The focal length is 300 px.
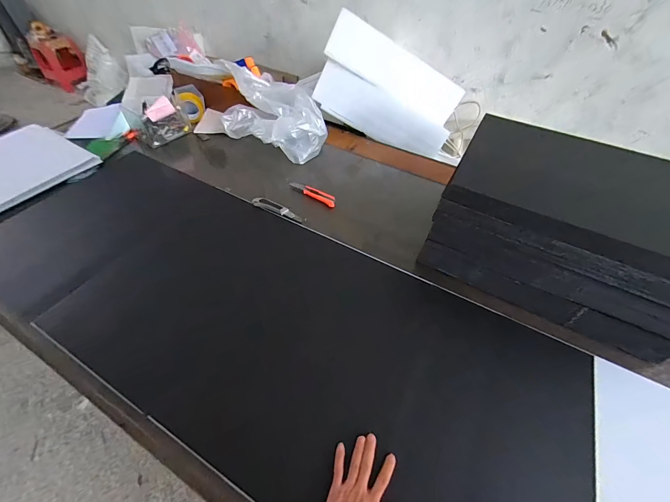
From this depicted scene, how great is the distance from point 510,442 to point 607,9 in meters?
1.476

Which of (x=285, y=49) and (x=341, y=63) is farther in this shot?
(x=285, y=49)

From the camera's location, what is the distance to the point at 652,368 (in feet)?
2.315

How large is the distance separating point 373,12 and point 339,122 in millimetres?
763

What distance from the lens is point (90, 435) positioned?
1226 mm

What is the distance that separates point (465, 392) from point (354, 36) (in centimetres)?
123.6

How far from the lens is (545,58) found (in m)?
1.261

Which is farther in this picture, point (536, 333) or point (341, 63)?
point (341, 63)

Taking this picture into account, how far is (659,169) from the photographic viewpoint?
0.738 metres

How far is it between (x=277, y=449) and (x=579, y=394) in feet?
2.411

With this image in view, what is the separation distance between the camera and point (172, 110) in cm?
118.9

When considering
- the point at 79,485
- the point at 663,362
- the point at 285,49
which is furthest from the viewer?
the point at 285,49

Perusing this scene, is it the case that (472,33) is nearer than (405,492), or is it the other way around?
(405,492)

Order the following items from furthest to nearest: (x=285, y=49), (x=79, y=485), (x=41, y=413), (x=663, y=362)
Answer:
(x=285, y=49) → (x=41, y=413) → (x=79, y=485) → (x=663, y=362)

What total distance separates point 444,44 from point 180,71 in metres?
1.251

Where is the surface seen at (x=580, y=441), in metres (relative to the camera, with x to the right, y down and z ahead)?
(0.485, 0.376, 0.583)

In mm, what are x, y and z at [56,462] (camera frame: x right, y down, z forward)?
(-1103, 836, 1169)

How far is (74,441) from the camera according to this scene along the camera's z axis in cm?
121.5

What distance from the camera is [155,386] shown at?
2.341ft

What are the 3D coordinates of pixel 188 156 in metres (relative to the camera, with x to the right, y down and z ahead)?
(-0.660, -0.426, 1.330)

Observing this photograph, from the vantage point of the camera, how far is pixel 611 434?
2.113 feet

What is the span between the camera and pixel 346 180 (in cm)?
124.8

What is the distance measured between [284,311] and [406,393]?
0.437m
